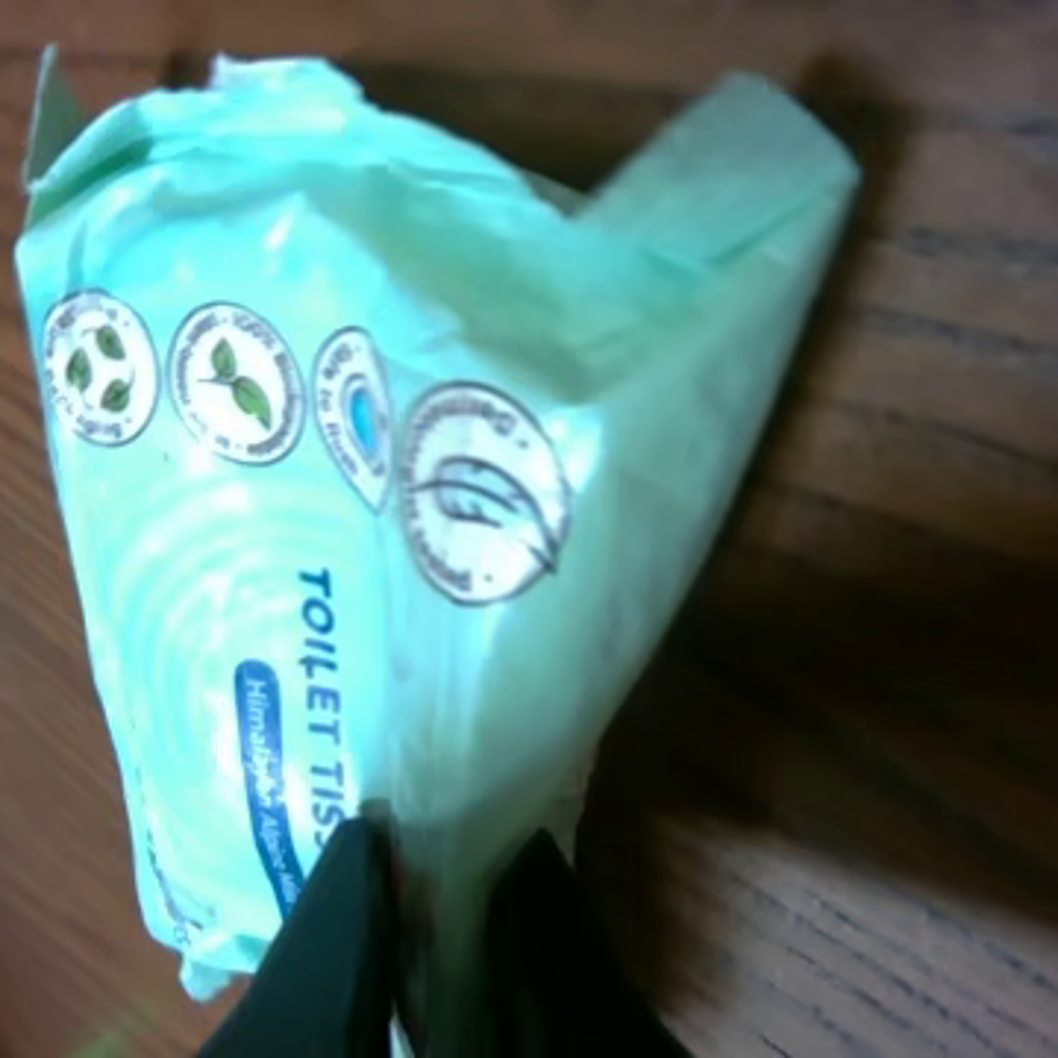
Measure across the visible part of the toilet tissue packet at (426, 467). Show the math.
Real span ≈ 6.3 cm
Edges: (409, 911), (439, 130)
Span in pixels = √((439 - 409)² + (911 - 130)²) = 782 px
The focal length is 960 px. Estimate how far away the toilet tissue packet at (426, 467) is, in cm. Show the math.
Distance = focal length · real span / span in pixels = 960 · 6.3 / 782 = 7.7 cm
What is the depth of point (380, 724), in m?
0.087
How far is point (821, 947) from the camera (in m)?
0.095
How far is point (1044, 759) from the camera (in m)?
0.074
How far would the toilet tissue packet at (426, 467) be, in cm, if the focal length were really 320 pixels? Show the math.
Distance = focal length · real span / span in pixels = 320 · 6.3 / 782 = 2.6 cm
